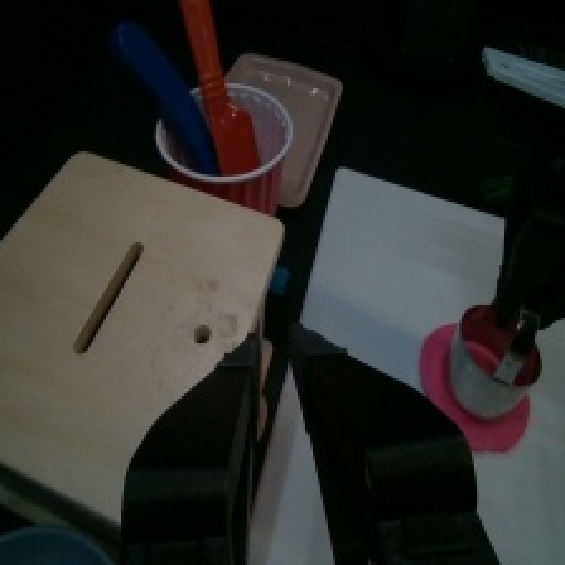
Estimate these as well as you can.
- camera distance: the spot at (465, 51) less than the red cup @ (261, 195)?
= No.
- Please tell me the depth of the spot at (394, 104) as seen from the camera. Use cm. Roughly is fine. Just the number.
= 51
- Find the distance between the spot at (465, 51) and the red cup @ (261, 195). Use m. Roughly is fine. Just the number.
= 0.44
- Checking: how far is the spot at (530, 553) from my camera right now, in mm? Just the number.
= 252
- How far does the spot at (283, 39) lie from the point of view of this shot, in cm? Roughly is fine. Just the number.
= 58
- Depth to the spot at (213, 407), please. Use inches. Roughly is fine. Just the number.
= 4
